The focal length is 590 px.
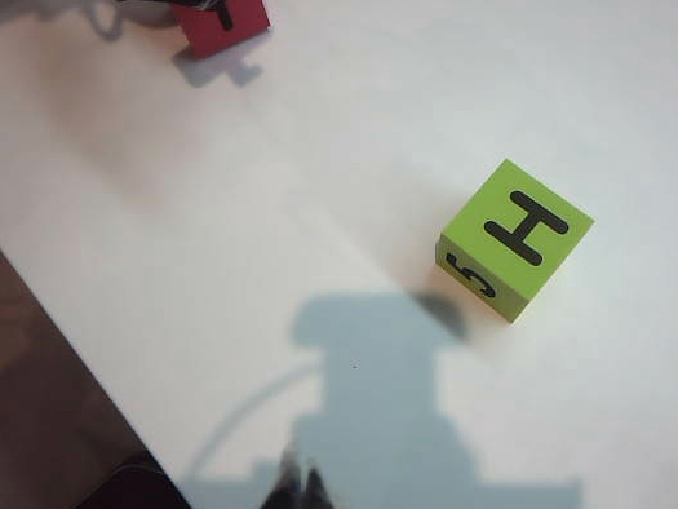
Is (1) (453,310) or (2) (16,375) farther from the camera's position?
(2) (16,375)

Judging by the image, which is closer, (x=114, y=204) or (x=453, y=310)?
(x=453, y=310)

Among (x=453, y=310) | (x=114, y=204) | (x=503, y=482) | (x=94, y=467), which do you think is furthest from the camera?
(x=94, y=467)

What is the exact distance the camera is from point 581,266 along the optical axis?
31.3cm

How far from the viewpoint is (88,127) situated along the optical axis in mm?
370

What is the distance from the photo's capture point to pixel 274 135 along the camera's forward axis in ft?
1.17

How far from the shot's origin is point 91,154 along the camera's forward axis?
36.4cm

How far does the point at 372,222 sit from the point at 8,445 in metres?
1.02

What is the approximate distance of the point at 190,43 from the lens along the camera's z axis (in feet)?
1.25

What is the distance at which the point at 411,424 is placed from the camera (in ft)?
0.97

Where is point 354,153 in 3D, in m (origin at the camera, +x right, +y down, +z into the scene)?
(0.009, -0.060, 0.347)

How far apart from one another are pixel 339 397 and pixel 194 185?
15.0 centimetres

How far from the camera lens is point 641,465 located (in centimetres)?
28.0

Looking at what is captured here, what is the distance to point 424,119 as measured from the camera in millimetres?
350

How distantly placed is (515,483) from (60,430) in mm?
998

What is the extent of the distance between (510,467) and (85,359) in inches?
9.03

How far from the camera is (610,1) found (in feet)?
1.19

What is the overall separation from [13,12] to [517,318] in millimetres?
383

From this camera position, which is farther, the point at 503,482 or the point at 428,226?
the point at 428,226

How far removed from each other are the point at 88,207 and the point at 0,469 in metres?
0.93

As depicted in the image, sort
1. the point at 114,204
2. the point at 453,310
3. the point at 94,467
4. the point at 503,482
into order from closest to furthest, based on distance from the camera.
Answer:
the point at 503,482 < the point at 453,310 < the point at 114,204 < the point at 94,467

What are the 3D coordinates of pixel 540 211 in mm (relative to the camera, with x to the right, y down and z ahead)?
(95, -20, 274)

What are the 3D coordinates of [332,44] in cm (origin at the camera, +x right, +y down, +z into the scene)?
(-0.4, -13.3, 37.2)
